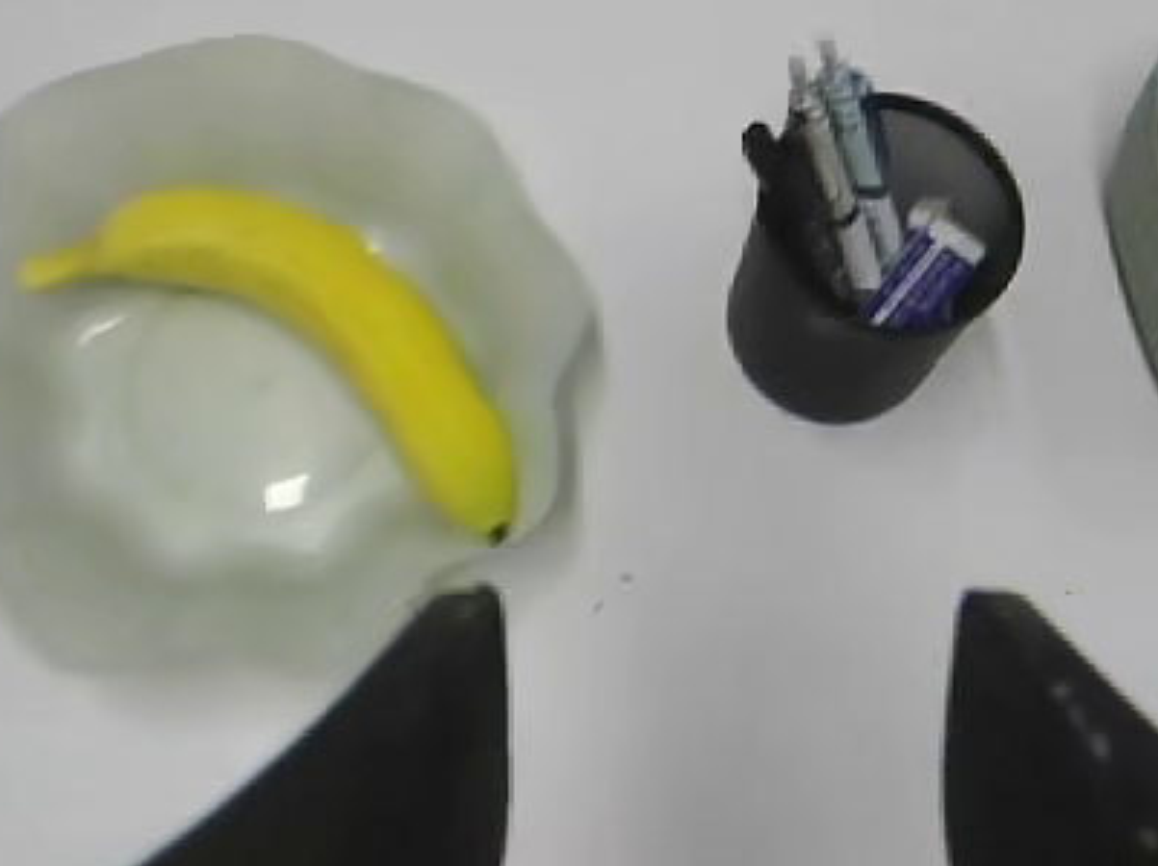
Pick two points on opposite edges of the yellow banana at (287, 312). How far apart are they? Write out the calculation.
Actual size ≈ 16.0 cm
Edge pixels: (111, 214), (510, 437)
Apparent size = √((510 - 111)² + (437 - 214)²) = 457 px
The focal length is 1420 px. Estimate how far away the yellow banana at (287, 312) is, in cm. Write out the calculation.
Distance from the camera = focal length · actual size / apparent size = 1420 · 16.0 / 457 = 49.7 cm
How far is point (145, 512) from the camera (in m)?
0.478
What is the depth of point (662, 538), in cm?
49.2
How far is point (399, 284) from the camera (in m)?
0.484
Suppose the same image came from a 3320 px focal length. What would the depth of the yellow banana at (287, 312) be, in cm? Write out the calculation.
Distance from the camera = focal length · actual size / apparent size = 3320 · 16.0 / 457 = 116.2 cm
